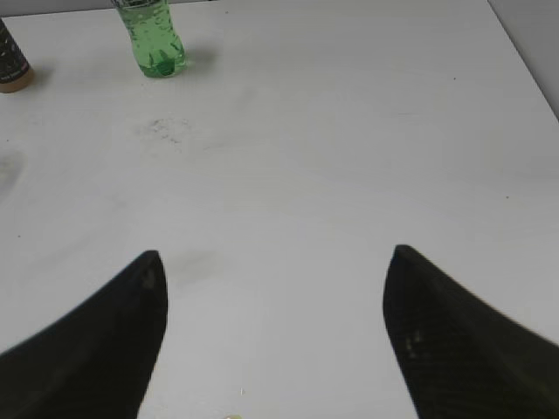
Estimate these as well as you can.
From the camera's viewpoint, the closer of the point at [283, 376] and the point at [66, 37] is the point at [283, 376].
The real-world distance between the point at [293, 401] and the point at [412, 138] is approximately 0.284 meters.
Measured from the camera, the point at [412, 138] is 0.454 meters away.
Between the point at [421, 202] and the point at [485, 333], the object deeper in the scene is the point at [421, 202].
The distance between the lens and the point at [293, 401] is 0.313 meters.
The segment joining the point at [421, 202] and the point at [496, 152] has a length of 0.103 meters.
